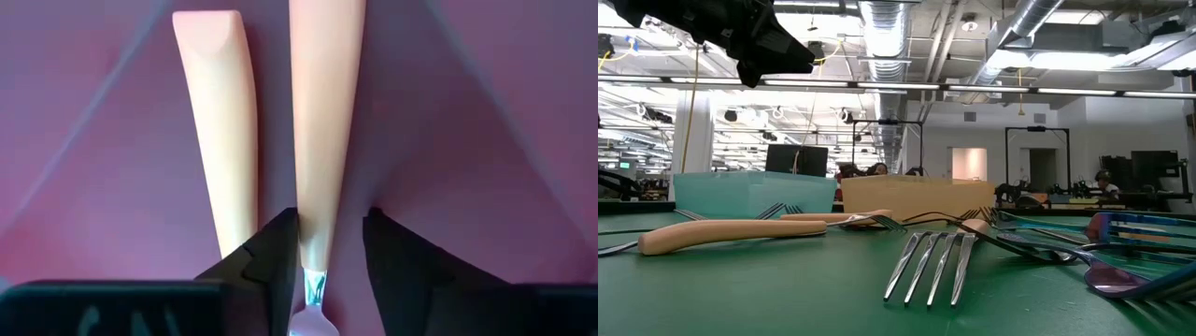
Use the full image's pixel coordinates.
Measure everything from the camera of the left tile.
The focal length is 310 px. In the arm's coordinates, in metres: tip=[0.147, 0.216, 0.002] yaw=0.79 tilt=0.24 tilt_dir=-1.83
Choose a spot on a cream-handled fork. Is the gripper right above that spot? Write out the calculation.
Cream-handled fork: pixel (323, 132)
Spot straight below the gripper: (329, 221)
Error right in the picture ≈ -0.003 m
Error up in the picture ≈ 0.033 m
Picture right, in the arm's axes = (cos(yaw), sin(yaw)) = (cos(0.79), sin(0.79)) = (0.704, 0.710)
Picture up, in the arm's axes = (-sin(yaw), cos(yaw)) = (-0.710, 0.704)
Move = error right · picture right + error up · picture up = -0.003 · (0.704, 0.710) + 0.033 · (-0.710, 0.704) = (-0.026, 0.021) m
Target = tip + move = (0.147, 0.216) + (-0.026, 0.021) = (0.121, 0.237) m
Distance to move = √((-0.026)² + 0.021²) = 0.033 m
Lined up (within 0.02 m)? 0.033 ≥ 0.02, so no
